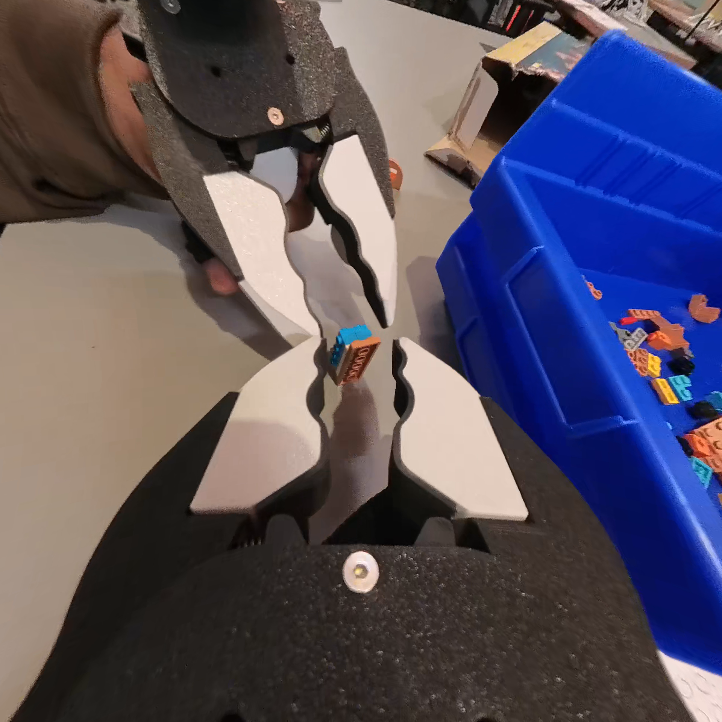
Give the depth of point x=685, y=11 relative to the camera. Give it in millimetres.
Relative to the camera, point x=685, y=11 sits at a depth of 2928 mm.
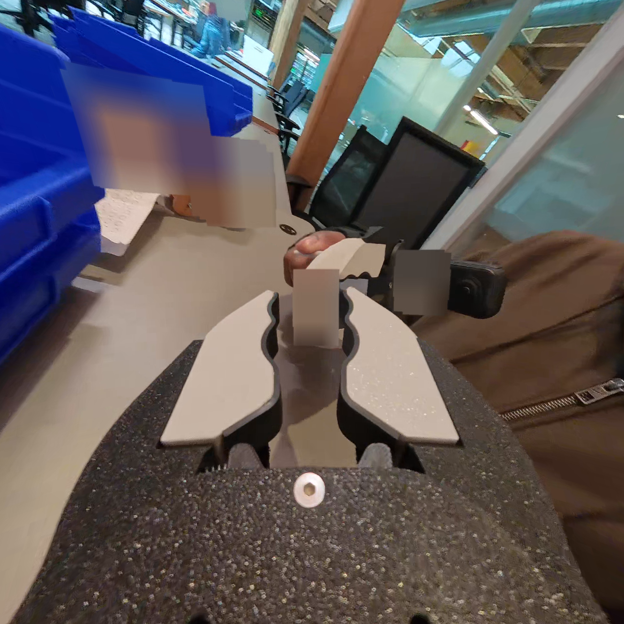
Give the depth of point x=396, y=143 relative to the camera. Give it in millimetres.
Relative to the camera, point x=396, y=143 sits at a depth of 698 mm.
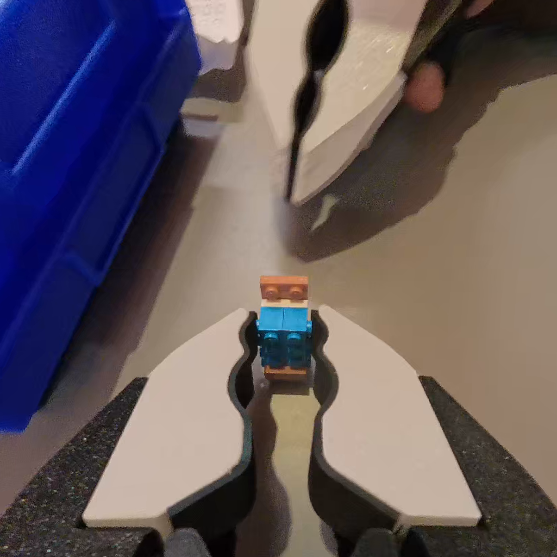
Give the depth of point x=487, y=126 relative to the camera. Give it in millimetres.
Relative to the camera, point x=487, y=126 sits at a depth of 221 mm.
